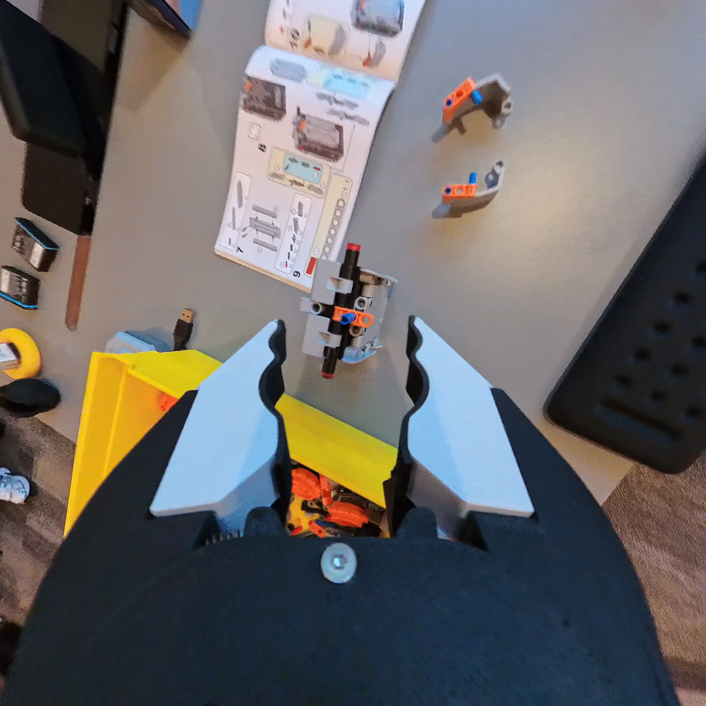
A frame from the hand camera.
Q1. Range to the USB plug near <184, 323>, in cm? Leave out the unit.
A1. 32.6

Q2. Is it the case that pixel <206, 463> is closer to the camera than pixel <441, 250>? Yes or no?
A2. Yes.

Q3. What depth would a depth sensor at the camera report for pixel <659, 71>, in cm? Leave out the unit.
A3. 20.5

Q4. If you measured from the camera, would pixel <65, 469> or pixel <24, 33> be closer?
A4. pixel <24, 33>

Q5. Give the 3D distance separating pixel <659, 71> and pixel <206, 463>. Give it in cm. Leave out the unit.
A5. 34.6

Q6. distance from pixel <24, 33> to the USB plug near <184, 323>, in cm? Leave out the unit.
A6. 30.7

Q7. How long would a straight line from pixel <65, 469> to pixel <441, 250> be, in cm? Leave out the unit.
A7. 208.8

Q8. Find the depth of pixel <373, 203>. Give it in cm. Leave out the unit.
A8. 26.5

